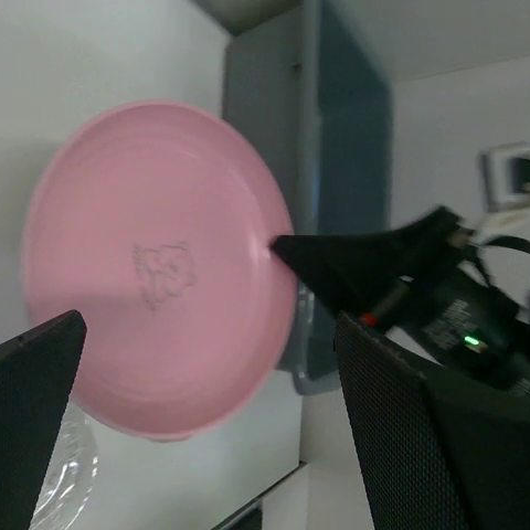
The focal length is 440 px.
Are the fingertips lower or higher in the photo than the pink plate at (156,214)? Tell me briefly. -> In the photo, the fingertips appear lower than the pink plate at (156,214).
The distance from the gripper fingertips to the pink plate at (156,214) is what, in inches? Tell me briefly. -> roughly 5.3 inches
